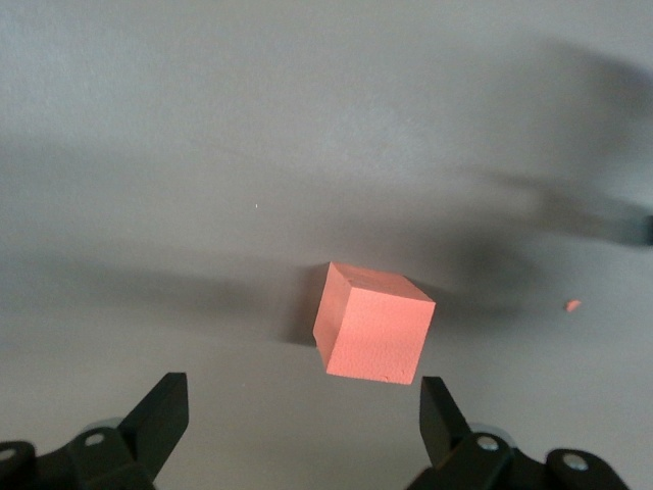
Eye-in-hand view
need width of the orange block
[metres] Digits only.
0.079

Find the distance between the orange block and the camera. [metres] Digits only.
0.243

